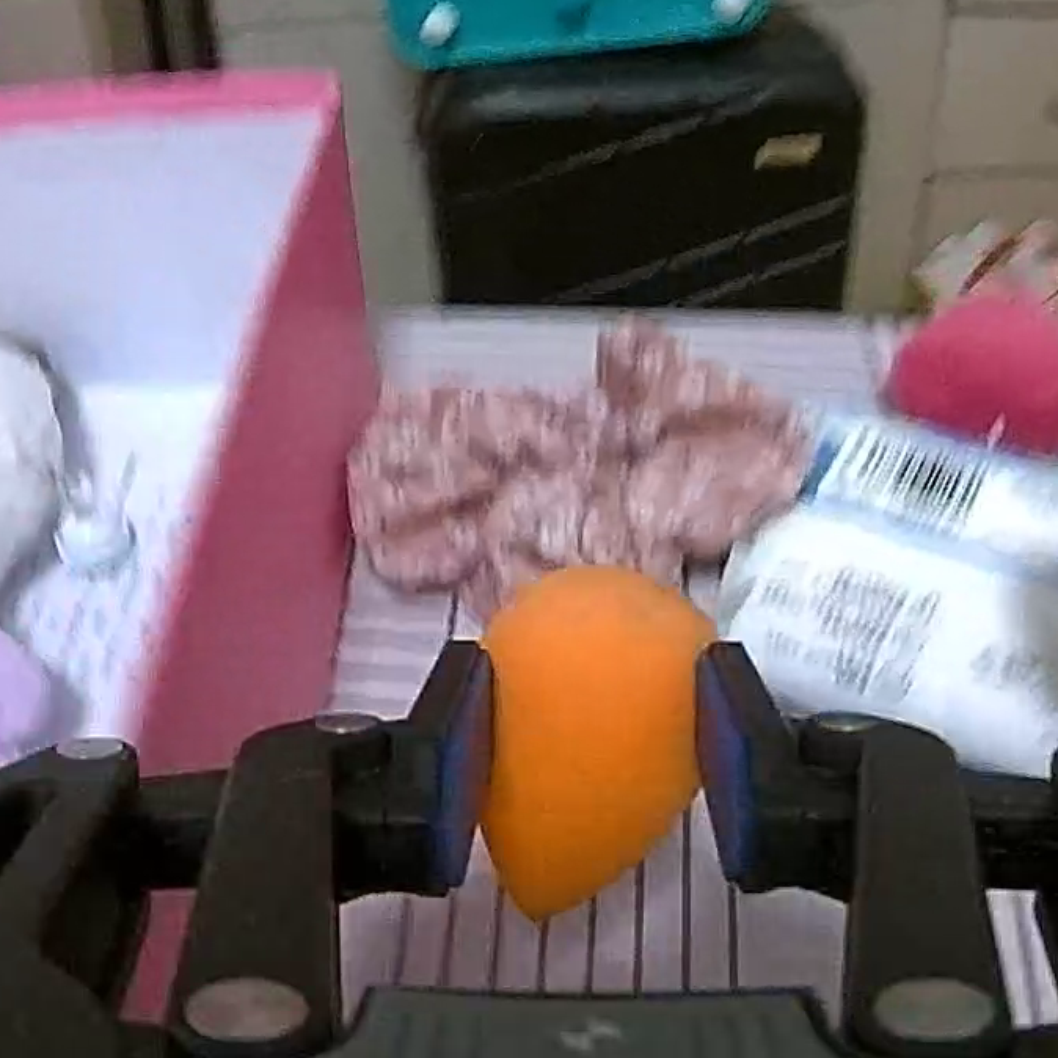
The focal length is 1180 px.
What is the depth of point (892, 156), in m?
1.178
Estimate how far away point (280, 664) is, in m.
0.235
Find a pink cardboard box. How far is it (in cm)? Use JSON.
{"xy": [170, 233], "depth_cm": 33.5}
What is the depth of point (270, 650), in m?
0.228
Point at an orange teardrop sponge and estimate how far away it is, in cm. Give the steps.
Position in the image: (597, 650)
Opposite edges: (597, 565), (597, 893)
Size in the image = 893 - 565 = 328 px
Actual size ~ 4.8 cm
Distance = focal length * actual size / size in the image = 1180 * 4.8 / 328 = 17.3 cm
